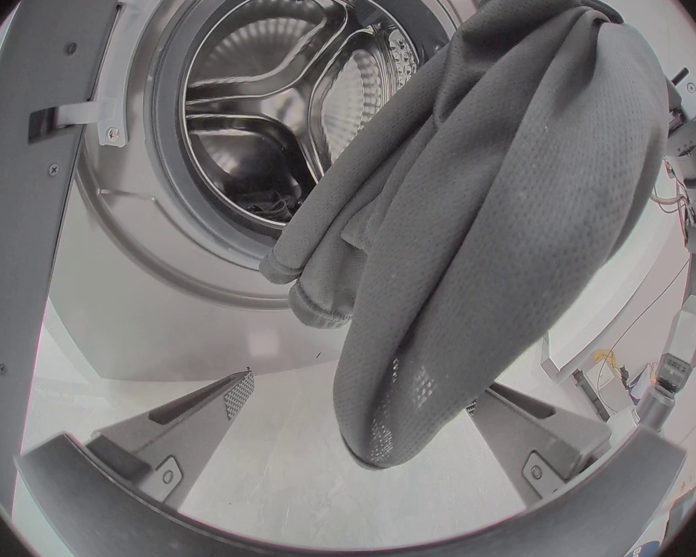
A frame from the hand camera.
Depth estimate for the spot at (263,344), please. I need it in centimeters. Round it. Depth: 32 cm.
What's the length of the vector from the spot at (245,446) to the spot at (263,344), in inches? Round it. About 8 in, straight-line.
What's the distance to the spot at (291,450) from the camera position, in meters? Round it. Depth: 0.32 m.
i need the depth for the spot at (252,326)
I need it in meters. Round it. 0.28 m.
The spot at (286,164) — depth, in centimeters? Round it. The spot at (286,164) sits about 41 cm away.
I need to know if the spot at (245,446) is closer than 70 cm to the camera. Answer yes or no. yes
